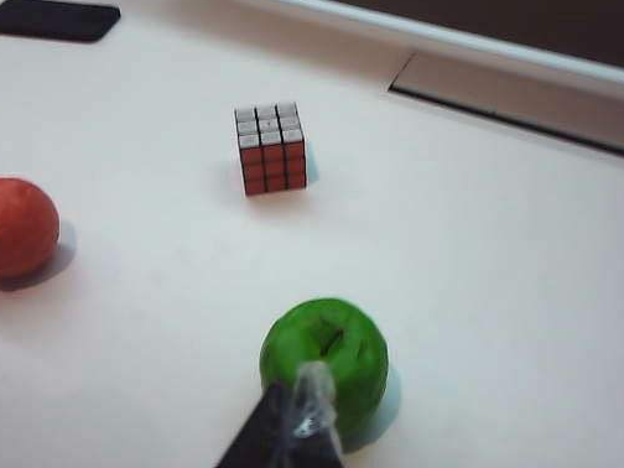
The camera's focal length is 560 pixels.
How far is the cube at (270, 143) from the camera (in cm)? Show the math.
Physical size: about 8.0 cm
Endpoints: (265, 105), (278, 190)
Size in the image = sqrt((278 - 265)^2 + (190 - 105)^2) = 86 px
Depth = focal length * physical size / size in the image = 560 * 8.0 / 86 = 52.1 cm
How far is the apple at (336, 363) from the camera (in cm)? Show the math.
Physical size: about 7.8 cm
Endpoints: (274, 325), (382, 392)
Size in the image = sqrt((382 - 274)^2 + (392 - 325)^2) = 127 px
Depth = focal length * physical size / size in the image = 560 * 7.8 / 127 = 34.4 cm
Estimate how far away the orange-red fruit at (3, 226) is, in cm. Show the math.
Physical size: about 7.3 cm
Endpoints: (3, 178), (3, 275)
Size in the image = 275 - 178 = 97 px
Depth = focal length * physical size / size in the image = 560 * 7.3 / 97 = 42.1 cm
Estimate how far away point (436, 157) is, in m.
0.569
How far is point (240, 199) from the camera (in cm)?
52.2
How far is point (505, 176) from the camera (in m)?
0.551
